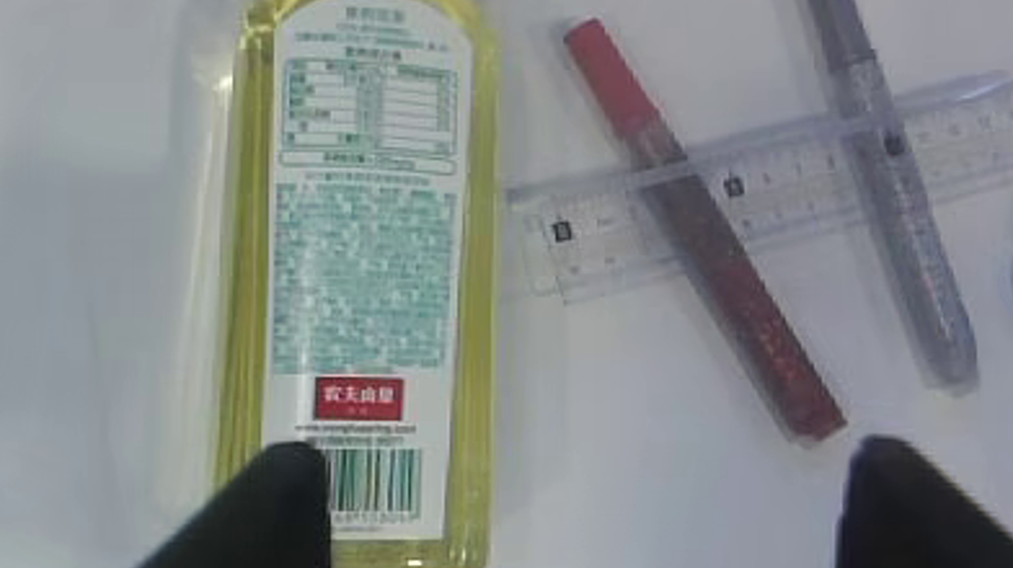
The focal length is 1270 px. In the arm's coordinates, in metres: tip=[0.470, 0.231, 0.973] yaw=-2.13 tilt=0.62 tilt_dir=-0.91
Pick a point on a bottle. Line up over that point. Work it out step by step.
Bottle: pixel (365, 189)
Where the gripper would land: (404, 492)
Gap right in the picture ≈ -0.011 m
Gap up in the picture ≈ 0.063 m
Picture right, in the arm's axes = (cos(yaw), sin(yaw)) = (cos(-2.13), sin(-2.13)) = (-0.531, -0.848)
Picture up, in the arm's axes = (-sin(yaw), cos(yaw)) = (0.848, -0.531)
Move = gap right × picture right + gap up × picture up = -0.011 × (-0.531, -0.848) + 0.063 × (0.848, -0.531) = (0.059, -0.024) m
New position = tip + move = (0.470, 0.231) + (0.059, -0.024) = (0.529, 0.207) m
Distance to move = √(0.059² + (-0.024)²) = 0.064 m
Lined up before moving (within 0.02 m)? 0.064 ≥ 0.02, so no
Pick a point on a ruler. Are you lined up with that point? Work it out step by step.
Ruler: pixel (582, 236)
Where the gripper would land: (404, 492)
Gap right in the picture ≈ 0.050 m
Gap up in the picture ≈ 0.065 m
Picture right, in the arm's axes = (cos(yaw), sin(yaw)) = (cos(-2.13), sin(-2.13)) = (-0.531, -0.848)
Picture up, in the arm's axes = (-sin(yaw), cos(yaw)) = (0.848, -0.531)
Move = gap right × picture right + gap up × picture up = 0.050 × (-0.531, -0.848) + 0.065 × (0.848, -0.531) = (0.029, -0.077) m
New position = tip + move = (0.470, 0.231) + (0.029, -0.077) = (0.499, 0.154) m
Distance to move = √(0.029² + (-0.077)²) = 0.082 m
Lined up (within 0.02 m)? 0.082 ≥ 0.02, so no
